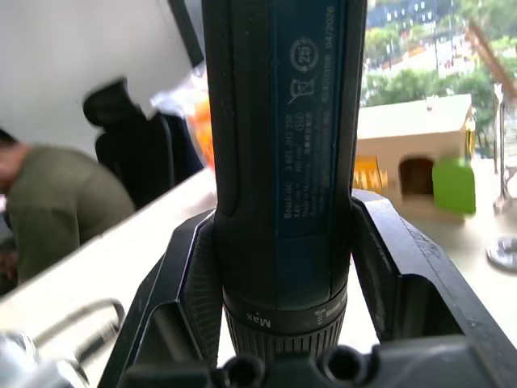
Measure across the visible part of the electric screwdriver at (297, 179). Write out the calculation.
Real span ≈ 3.1 cm
Edge pixels: (216, 179), (350, 179)
Span in pixels = 350 − 216 = 134 px
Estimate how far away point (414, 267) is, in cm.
6.0
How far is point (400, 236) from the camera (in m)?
0.07
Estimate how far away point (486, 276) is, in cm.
25.8
